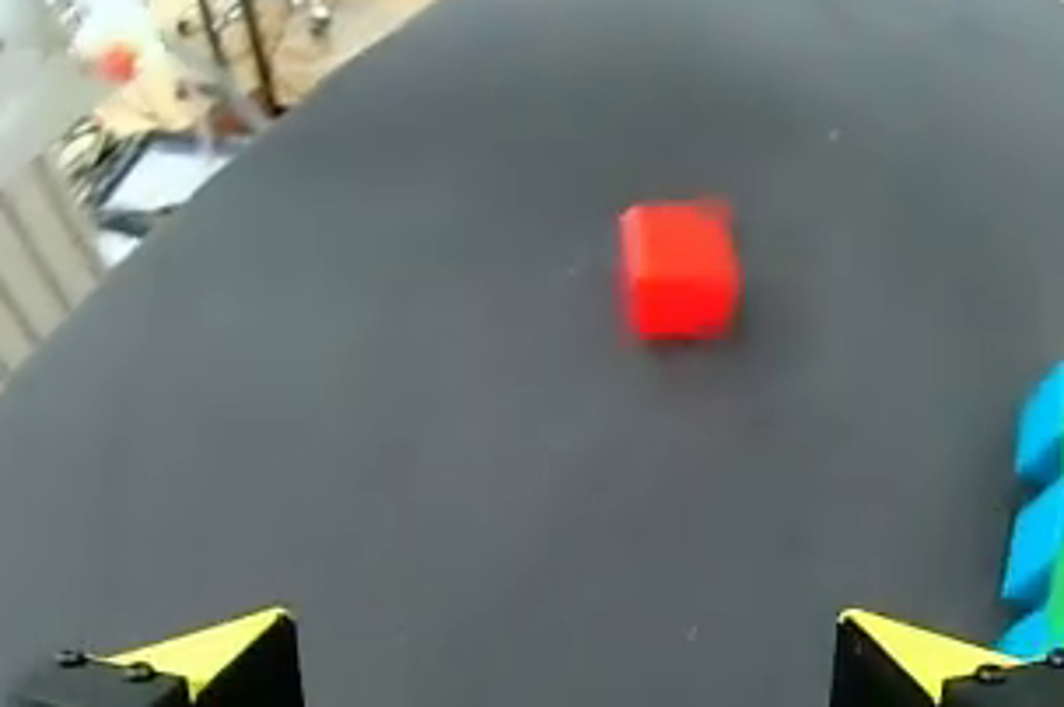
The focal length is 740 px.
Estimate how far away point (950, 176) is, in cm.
30.4
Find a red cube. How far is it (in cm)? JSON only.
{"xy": [677, 246], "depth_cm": 22.5}
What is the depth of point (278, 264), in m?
0.253
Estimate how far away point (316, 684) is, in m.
0.170
